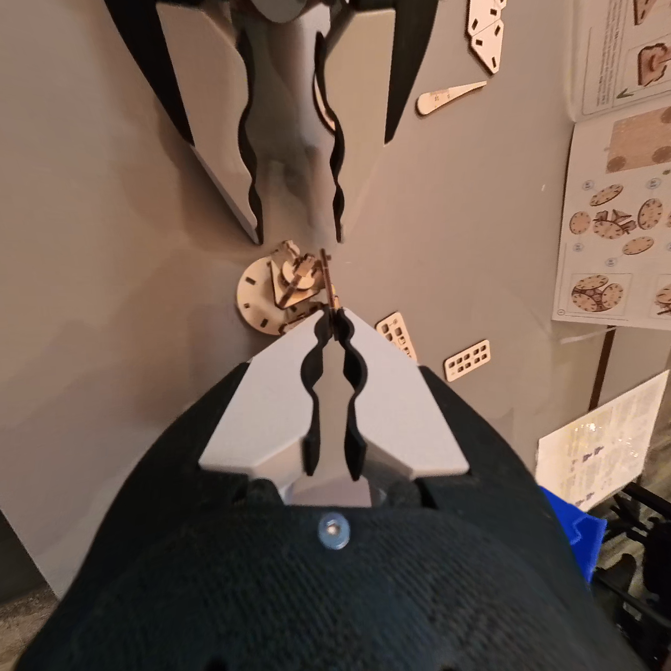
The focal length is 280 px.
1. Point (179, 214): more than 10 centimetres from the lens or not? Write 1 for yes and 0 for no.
1
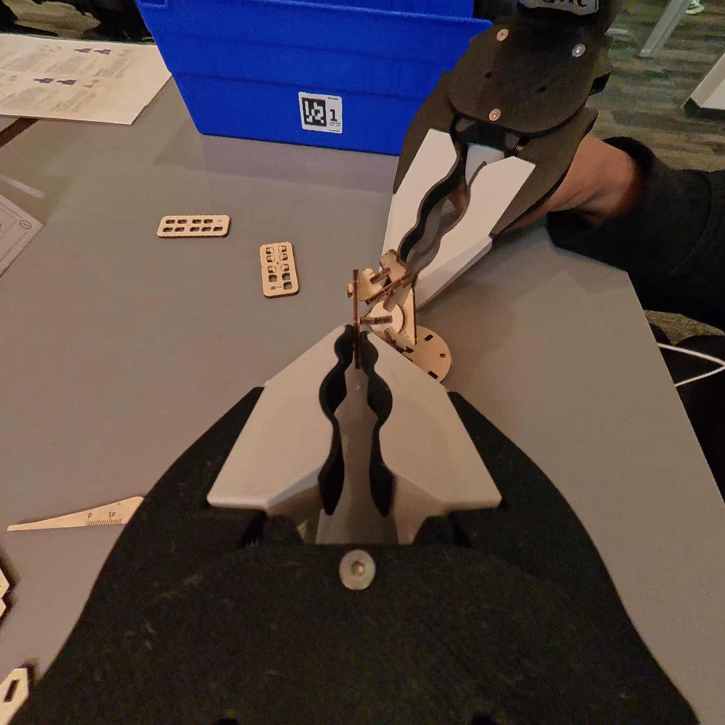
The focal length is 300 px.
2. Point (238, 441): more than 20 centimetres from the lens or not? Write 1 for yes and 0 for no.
0
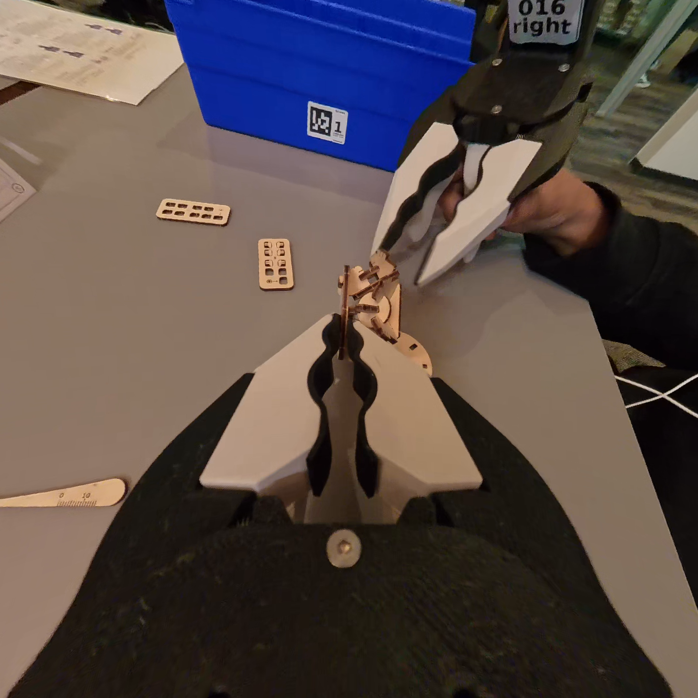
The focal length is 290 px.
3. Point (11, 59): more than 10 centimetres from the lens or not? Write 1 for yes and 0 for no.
1
